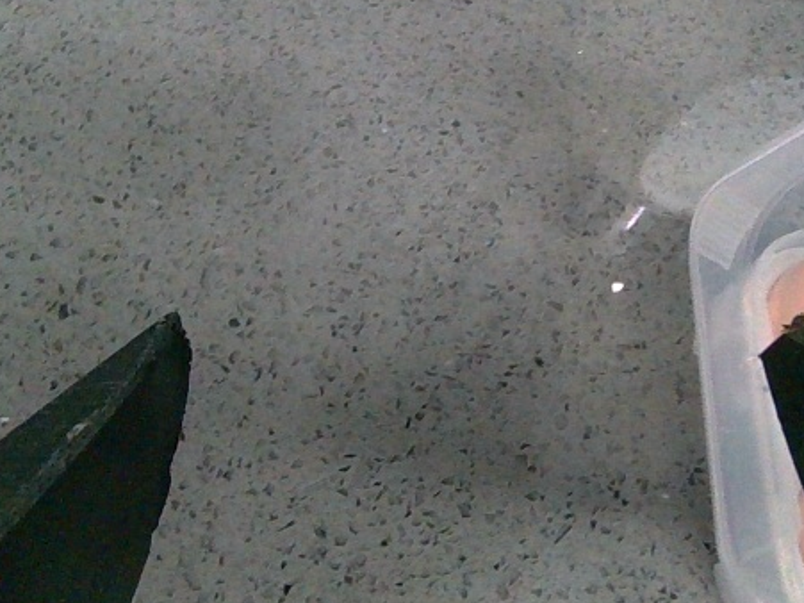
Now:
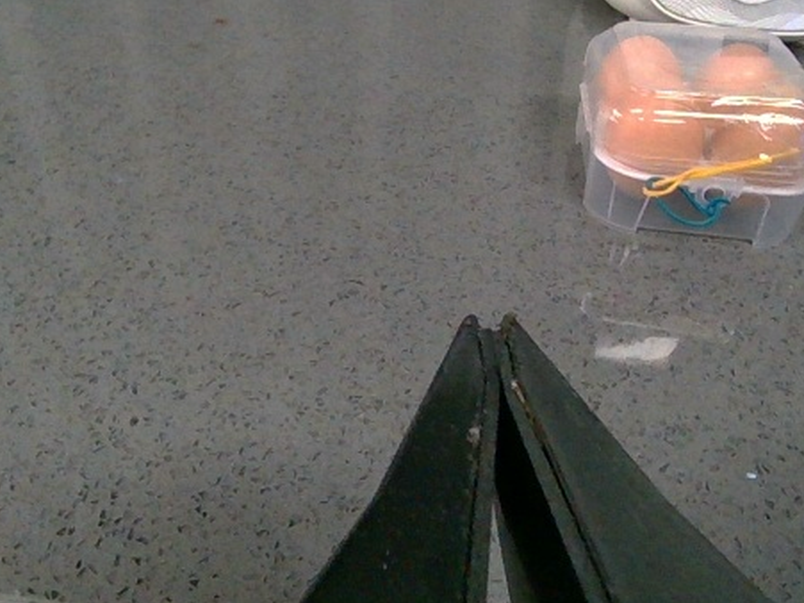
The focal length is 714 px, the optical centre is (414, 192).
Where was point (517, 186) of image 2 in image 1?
[585, 528]
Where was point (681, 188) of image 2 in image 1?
out of view
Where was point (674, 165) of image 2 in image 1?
out of view
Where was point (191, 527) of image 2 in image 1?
out of view
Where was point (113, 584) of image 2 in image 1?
out of view
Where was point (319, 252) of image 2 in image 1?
out of view
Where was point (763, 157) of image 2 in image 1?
out of view
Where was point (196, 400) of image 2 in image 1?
out of view
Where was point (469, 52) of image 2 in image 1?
[488, 34]
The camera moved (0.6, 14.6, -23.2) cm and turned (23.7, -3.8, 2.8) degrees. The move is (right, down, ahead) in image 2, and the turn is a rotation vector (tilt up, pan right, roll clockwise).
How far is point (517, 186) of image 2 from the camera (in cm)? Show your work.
Same point in image 1: (585, 528)
Lens distortion: small
With the camera's turn undone = (585, 528) rotated by (-23.7, 3.8, -2.8) degrees = (744, 1011)
Shift in y = 1011 - 186 = 825 px
Pixels from centre = 1011 - 192 = 819 px
Depth = (focal length × move down - pixels from centre × move ahead) / shift = (714 × 14.6 - 819 × (-23.2)) / 825 = (10424.4 - (-19000.8)) / 825 = 29425.2 / 825 = 35.7 cm
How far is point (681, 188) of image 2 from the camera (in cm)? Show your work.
Same point in image 1: out of view, so can't triangulate
Depth by eye ≈ 30.7 cm
